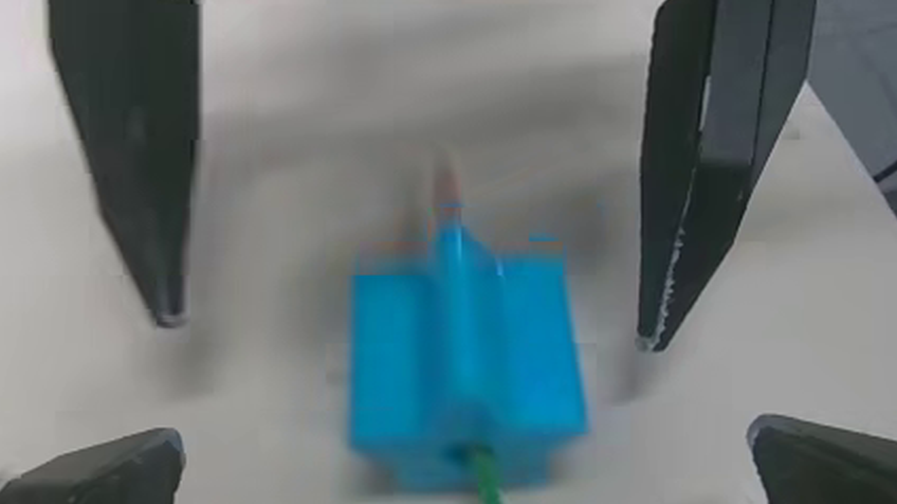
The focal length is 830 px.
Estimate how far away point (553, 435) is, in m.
0.118
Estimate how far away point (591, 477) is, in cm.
13.6
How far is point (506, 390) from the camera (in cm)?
11.7
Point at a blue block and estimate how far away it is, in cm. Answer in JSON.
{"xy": [462, 333], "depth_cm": 11.5}
